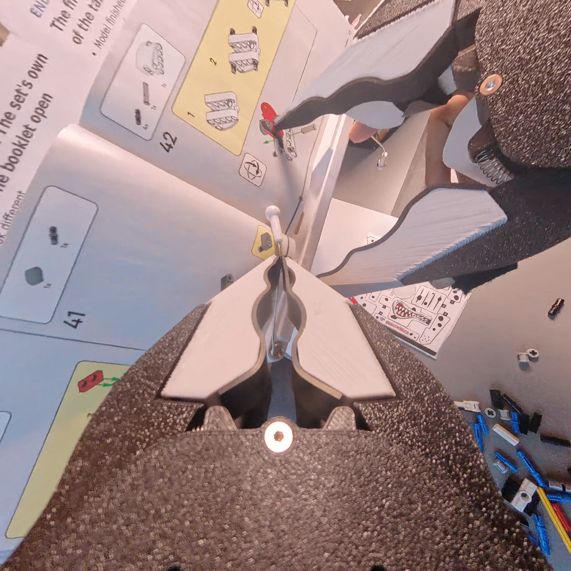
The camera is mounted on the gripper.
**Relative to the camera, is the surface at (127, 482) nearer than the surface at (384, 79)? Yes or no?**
Yes.

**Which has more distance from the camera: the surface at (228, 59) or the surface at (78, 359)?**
The surface at (228, 59).

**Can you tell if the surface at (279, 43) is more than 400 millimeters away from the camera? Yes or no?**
No.

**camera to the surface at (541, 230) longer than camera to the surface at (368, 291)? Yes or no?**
No.

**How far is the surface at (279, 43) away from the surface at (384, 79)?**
104 millimeters.

